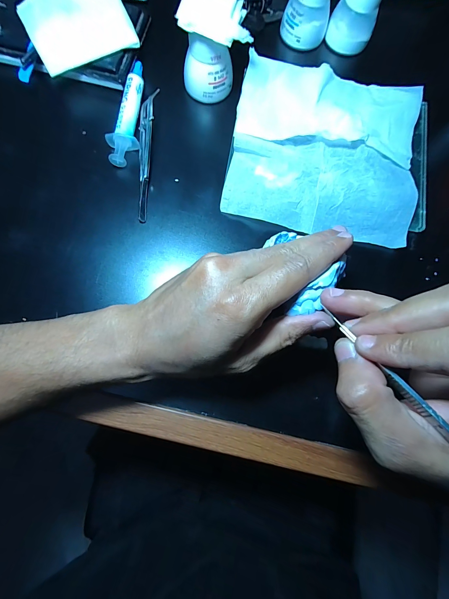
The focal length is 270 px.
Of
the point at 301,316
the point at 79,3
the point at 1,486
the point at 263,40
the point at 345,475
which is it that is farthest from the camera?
the point at 1,486

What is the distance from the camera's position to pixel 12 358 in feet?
0.554

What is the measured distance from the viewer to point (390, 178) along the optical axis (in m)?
0.259

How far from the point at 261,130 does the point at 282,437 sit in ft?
0.908

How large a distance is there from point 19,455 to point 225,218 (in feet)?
3.330

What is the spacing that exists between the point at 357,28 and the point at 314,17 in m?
0.056

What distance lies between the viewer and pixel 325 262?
158 mm

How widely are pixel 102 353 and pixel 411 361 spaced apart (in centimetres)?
16.8

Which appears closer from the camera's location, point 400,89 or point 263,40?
point 400,89

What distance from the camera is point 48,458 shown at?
873 millimetres

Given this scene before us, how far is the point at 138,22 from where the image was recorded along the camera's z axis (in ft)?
0.912

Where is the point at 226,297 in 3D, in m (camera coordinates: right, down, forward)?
(0.001, -0.001, 0.143)

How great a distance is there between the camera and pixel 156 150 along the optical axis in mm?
287

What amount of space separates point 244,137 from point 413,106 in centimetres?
17.4

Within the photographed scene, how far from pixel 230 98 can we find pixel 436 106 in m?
0.332

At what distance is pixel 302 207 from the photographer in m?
0.260

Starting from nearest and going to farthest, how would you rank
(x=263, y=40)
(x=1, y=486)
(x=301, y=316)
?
1. (x=301, y=316)
2. (x=263, y=40)
3. (x=1, y=486)

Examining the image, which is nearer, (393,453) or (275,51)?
(393,453)

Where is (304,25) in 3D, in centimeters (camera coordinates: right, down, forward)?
(8.4, -29.0, 28.8)

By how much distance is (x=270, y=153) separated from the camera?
257 millimetres

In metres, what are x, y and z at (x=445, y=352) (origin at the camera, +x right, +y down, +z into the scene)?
(0.086, 0.020, 0.105)

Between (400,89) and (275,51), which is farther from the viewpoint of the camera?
(275,51)

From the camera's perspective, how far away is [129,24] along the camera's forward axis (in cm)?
26.6
